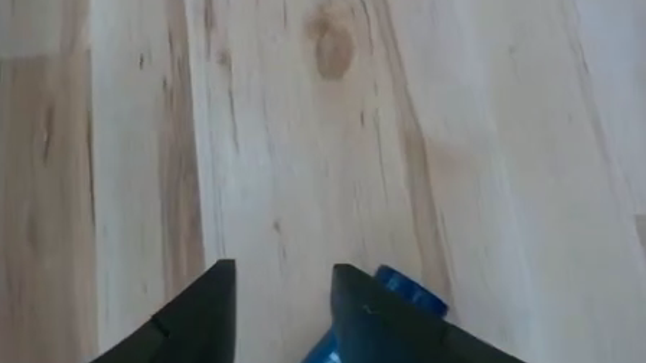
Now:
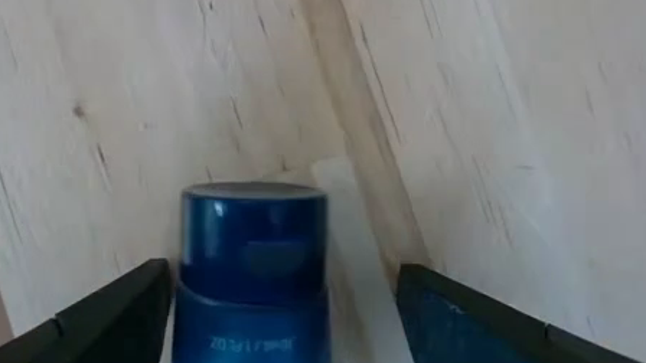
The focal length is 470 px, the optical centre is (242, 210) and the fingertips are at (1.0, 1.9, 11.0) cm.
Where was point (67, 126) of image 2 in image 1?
[268, 233]
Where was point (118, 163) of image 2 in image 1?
[293, 259]
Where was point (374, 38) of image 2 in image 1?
[447, 220]
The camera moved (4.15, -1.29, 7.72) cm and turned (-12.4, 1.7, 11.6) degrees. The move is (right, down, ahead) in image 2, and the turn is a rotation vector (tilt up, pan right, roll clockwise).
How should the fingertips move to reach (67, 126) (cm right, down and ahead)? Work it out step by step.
In image 1: (268, 233)
Lens distortion: small
With the camera's turn undone = (268, 233) rotated by (12.4, -1.7, -11.6) degrees = (248, 127)
Disparity in x = 248 - 67 = 181 px
Pixels from centre = 248 - 242 = 6 px
Depth = (focal length · move right - pixels from centre · move ahead) / disparity = (470 · 4.15 - 6 · 7.72) / 181 = (1950.5 - 46.32) / 181 = 1904.18 / 181 = 10.5 cm
Right of the camera = (x - centre x) · depth / focal length = (67 - 242) · 10.5 / 470 = -3.9 cm
Down from the camera = (y - centre y) · depth / focal length = (126 - 210) · 10.5 / 470 = -1.9 cm
Offset = (right, down, depth) - fingertips = (-3.9, -1.9, 10.5) - (1.0, 1.9, 11.0) = (-4.9, -3.8, -0.5) cm
Would closing now pinch that exact spot? no
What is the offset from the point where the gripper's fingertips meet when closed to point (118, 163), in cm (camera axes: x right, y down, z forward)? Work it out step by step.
In image 1: (293, 259)
Lens distortion: small
With the camera's turn undone = (293, 259) rotated by (12.4, -1.7, -11.6) degrees = (278, 148)
Disparity in x = 278 - 118 = 160 px
Pixels from centre = 278 - 242 = 36 px
Depth = (focal length · move right - pixels from centre · move ahead) / disparity = (470 · 4.15 - 36 · 7.72) / 160 = (1950.5 - 277.92) / 160 = 1672.58 / 160 = 10.5 cm
Right of the camera = (x - centre x) · depth / focal length = (118 - 242) · 10.5 / 470 = -2.8 cm
Down from the camera = (y - centre y) · depth / focal length = (163 - 210) · 10.5 / 470 = -1.1 cm
Offset = (right, down, depth) - fingertips = (-2.8, -1.1, 10.5) - (1.0, 1.9, 11.0) = (-3.8, -3.0, -0.5) cm
Would closing now pinch that exact spot? no
